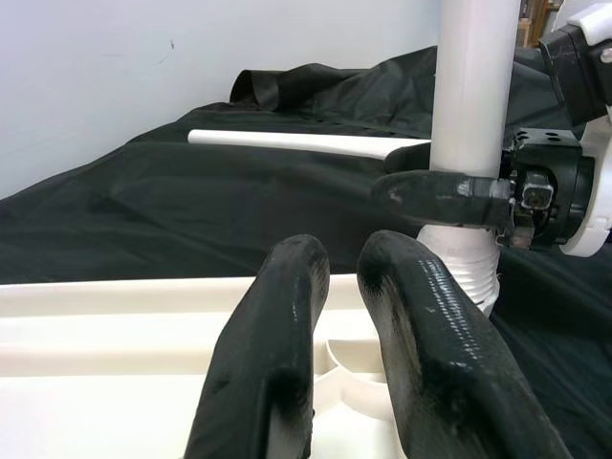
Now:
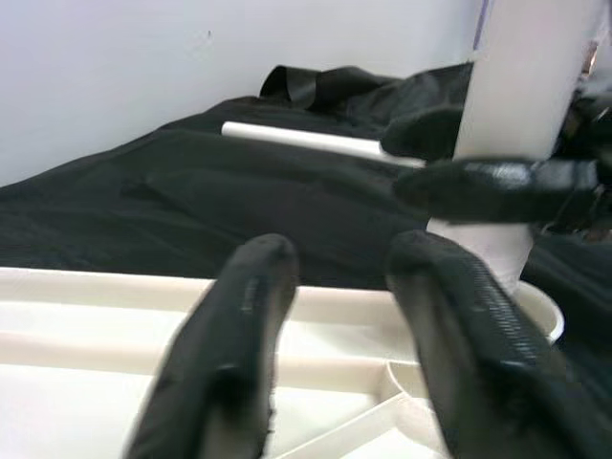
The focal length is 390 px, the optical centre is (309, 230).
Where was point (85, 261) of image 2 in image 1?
[52, 277]
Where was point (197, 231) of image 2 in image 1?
[161, 239]
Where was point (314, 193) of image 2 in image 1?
[273, 191]
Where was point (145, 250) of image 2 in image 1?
[111, 261]
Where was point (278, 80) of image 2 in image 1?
[245, 85]
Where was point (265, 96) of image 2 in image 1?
[234, 101]
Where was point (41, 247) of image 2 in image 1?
[9, 267]
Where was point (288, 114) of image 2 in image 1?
[255, 116]
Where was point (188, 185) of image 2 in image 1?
[153, 194]
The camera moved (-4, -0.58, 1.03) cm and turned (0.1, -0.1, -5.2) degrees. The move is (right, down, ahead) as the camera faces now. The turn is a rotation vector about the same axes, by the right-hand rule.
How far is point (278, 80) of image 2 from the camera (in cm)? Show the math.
Same point in image 1: (245, 85)
Lens distortion: small
Corrected for the turn = (245, 85) rotated by (-0.1, 0.1, 5.2) degrees = (259, 81)
Parallax in x = 259 − 278 = -19 px
Pixels from centre = 259 − 309 = -50 px
Depth = (focal length × move right − pixels from centre × move ahead) / parallax = (390 × (-4) − (-50) × 1.03) / (-19) = (-1560 − (-51.5)) / (-19) = -1508.5 / (-19) = 79.4 cm
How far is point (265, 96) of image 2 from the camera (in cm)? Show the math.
Same point in image 1: (234, 101)
Lens distortion: small
Corrected for the turn = (234, 101) rotated by (-0.1, 0.1, 5.2) degrees = (247, 96)
Parallax in x = 247 − 265 = -18 px
Pixels from centre = 247 − 309 = -62 px
Depth = (focal length × move right − pixels from centre × move ahead) / parallax = (390 × (-4) − (-62) × 1.03) / (-18) = (-1560 − (-63.86)) / (-18) = -1496.14 / (-18) = 83.1 cm
